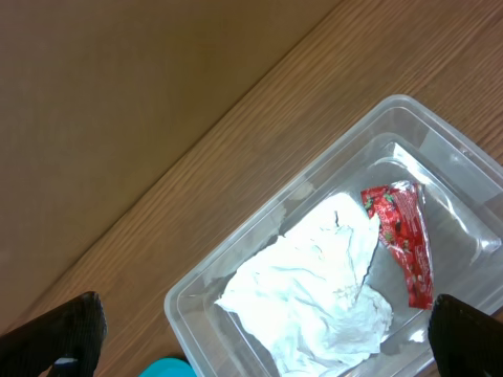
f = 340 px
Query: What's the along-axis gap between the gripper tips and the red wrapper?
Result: 0.259 m
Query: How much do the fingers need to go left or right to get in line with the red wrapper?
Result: 0.139 m right
